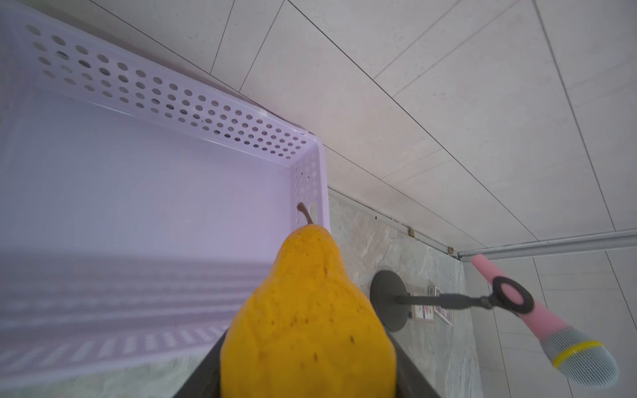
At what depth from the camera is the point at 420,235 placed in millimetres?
627

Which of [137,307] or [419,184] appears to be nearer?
[137,307]

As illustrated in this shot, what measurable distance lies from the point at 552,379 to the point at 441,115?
707 mm

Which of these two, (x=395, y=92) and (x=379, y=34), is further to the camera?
(x=395, y=92)

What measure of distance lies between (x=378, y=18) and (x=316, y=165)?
0.177 metres

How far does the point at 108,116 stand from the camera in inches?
9.90

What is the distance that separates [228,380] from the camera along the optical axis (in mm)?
63

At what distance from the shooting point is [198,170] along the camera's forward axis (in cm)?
29.8

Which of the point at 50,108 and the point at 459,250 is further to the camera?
the point at 459,250

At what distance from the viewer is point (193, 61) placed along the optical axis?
0.264 metres

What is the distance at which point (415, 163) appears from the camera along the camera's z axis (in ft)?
1.289

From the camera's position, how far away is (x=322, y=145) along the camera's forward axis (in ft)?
1.152

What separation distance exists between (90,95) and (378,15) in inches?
12.10

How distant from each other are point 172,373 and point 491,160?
20.40 inches

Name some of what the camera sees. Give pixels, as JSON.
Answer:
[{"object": "yellow pear", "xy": [310, 309]}]

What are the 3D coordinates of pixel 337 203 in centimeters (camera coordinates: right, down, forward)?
(5.6, -0.8, 44.8)

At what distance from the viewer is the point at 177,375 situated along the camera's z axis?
0.767ft

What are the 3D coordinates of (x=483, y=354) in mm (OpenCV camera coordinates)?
(520, 407, 660)
